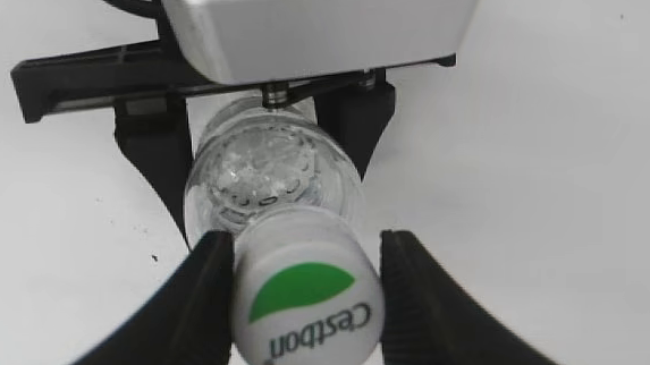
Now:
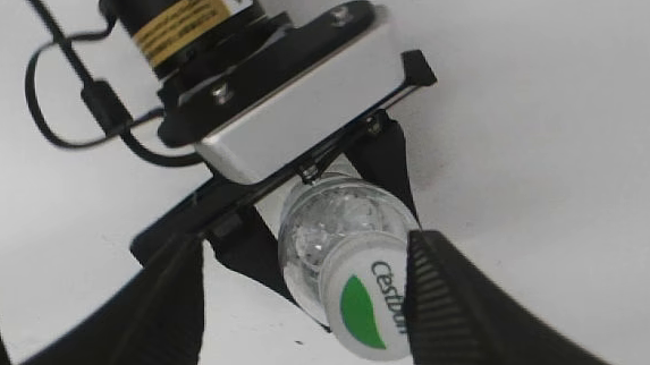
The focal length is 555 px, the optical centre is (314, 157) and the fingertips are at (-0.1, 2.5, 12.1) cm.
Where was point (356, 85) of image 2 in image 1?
[407, 26]
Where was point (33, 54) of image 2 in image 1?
out of view
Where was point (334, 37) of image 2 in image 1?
out of view
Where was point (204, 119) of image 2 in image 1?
out of view
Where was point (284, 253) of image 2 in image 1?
[198, 171]
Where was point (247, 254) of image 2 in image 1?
[152, 149]
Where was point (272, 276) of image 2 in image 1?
[168, 184]
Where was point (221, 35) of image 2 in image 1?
out of view
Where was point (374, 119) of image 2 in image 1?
[372, 73]
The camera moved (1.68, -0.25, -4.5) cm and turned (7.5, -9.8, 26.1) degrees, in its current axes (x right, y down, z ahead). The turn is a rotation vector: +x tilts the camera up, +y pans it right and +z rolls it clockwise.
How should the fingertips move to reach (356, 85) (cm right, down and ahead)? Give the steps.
Match in image 1: (407, 26)
Lens distortion: small
Without the rotation = (407, 26) rotated by (-7.5, 9.8, -26.1) degrees = (449, 47)
Disparity in x = 449 - 356 = 93 px
Pixels from centre = 449 - 314 = 135 px
Depth = (focal length × move right - pixels from centre × move ahead) / disparity = (555 × 1.68 - 135 × (-4.5)) / 93 = (932.4 - (-607.5)) / 93 = 1539.9 / 93 = 16.6 cm
Right of the camera = (x - centre x) × depth / focal length = (356 - 314) × 16.6 / 555 = 1.3 cm
Down from the camera = (y - centre y) × depth / focal length = (85 - 157) × 16.6 / 555 = -2.2 cm
Offset = (right, down, depth) - fingertips = (1.3, -2.2, 16.6) - (-0.1, 2.5, 12.1) = (1.4, -4.7, 4.5) cm
Would closing now pinch that exact spot? no
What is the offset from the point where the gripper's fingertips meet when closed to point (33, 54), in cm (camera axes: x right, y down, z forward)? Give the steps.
Match in image 1: out of view, so can't triangulate
Estimated depth ≈ 32.0 cm
Right of the camera ≈ -16.1 cm
Down from the camera ≈ -5.8 cm
Offset = (right, down, depth) - fingertips = (-16.1, -5.8, 32.0) - (-0.1, 2.5, 12.1) = (-16.0, -8.3, 19.9) cm
Would closing now pinch that exact spot? no
